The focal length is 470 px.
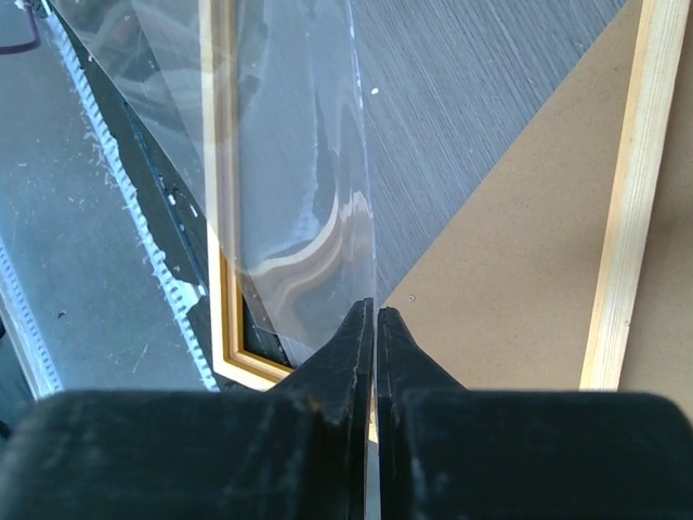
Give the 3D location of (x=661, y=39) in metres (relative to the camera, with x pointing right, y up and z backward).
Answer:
(0.156, 0.110, -0.218)

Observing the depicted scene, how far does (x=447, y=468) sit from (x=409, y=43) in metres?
0.313

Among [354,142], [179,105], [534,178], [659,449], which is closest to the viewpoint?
[659,449]

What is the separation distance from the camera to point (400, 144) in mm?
319

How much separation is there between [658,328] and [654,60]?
141 mm

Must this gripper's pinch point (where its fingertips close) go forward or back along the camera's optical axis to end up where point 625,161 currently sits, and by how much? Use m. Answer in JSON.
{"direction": "forward", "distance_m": 0.088}

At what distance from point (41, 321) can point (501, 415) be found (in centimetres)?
81.7

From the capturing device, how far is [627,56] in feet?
0.751

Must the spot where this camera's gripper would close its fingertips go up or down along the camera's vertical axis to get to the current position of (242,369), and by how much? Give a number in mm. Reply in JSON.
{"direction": "down", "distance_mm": 82}

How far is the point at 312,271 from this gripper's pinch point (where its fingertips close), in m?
0.240

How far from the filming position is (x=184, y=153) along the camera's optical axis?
0.455 metres

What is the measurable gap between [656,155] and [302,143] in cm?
24.1

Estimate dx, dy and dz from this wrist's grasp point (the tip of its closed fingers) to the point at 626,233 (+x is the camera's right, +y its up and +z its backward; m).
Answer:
(0.144, 0.032, -0.094)

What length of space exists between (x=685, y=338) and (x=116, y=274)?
1.825 feet

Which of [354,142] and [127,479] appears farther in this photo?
[354,142]

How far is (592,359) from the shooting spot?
0.265 metres

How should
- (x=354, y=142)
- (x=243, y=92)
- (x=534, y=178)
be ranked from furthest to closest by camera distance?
(x=243, y=92)
(x=354, y=142)
(x=534, y=178)

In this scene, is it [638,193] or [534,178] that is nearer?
[638,193]

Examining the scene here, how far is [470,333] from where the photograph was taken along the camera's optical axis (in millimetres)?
309

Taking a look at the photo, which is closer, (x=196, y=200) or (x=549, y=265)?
(x=549, y=265)

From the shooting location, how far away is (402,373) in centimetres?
8.9

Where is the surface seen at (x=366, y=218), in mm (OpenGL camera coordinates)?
(15, 31, -345)

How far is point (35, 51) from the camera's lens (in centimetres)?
57.6

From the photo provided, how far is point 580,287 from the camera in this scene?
26.2 cm

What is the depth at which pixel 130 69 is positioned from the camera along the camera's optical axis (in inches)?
18.78

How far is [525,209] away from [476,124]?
6.1cm

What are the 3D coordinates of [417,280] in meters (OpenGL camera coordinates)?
(0.050, -0.014, -0.326)
